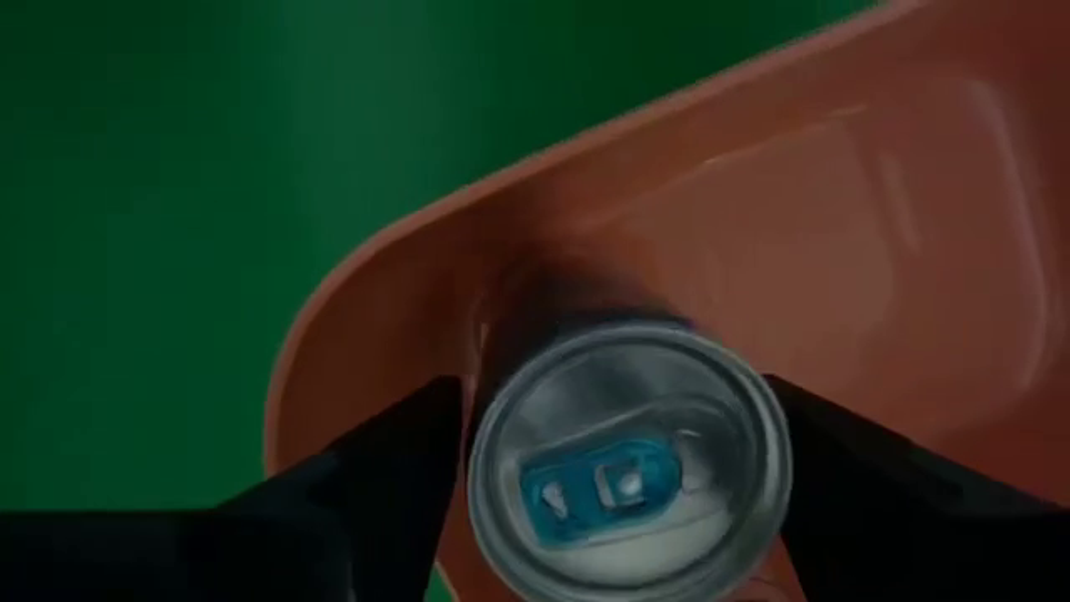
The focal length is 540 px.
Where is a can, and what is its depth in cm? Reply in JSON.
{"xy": [629, 450], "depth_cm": 8.9}
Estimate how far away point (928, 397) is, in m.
0.231
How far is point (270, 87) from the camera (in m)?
0.201
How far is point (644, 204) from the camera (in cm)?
21.3
